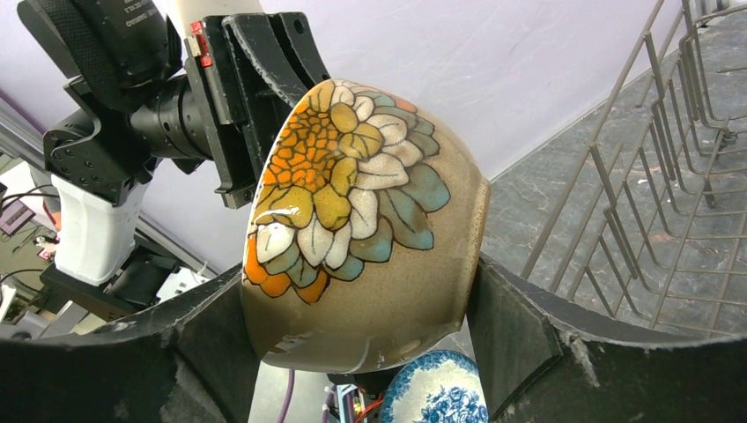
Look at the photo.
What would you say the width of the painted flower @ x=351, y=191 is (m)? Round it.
0.05 m.
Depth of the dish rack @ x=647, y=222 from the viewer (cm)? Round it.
45 cm.
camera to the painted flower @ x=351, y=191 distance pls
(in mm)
105 mm.
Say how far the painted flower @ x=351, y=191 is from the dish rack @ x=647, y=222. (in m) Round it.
0.48 m.
